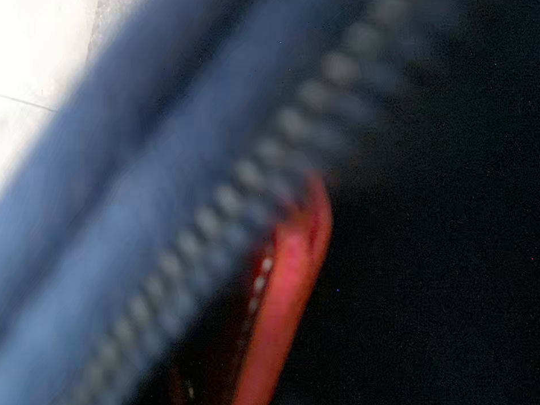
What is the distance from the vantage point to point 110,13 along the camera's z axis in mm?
556

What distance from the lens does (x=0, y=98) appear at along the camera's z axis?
0.570 meters

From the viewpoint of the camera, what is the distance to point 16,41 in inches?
22.19

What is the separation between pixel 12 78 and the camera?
1.881 ft

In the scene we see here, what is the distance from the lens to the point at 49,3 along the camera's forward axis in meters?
0.581

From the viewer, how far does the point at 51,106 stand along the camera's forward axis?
2.047ft

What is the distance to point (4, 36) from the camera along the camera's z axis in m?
0.551

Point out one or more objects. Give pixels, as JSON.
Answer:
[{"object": "red case", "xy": [281, 312]}, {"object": "zip", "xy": [276, 148]}]
